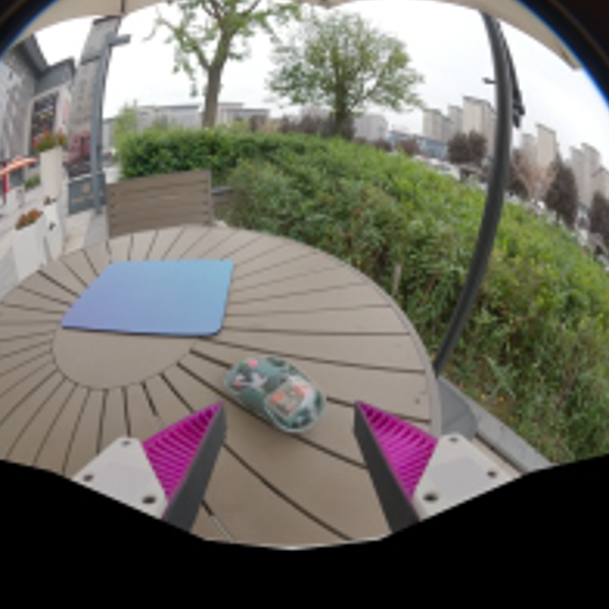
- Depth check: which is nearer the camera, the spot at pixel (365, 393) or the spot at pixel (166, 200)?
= spot at pixel (365, 393)
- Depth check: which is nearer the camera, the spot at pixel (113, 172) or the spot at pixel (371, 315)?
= spot at pixel (371, 315)
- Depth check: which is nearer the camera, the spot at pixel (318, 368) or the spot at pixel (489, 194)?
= spot at pixel (318, 368)
